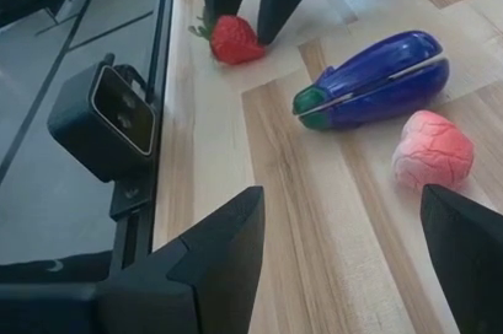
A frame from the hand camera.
To get to the lumpy pink fruit located at (432,149), must the green cap located at (309,100) move right or left in the picture?
Answer: right
Is the lumpy pink fruit located at (432,149) too wide for a parallel gripper with a 0.5in stroke?
Answer: yes
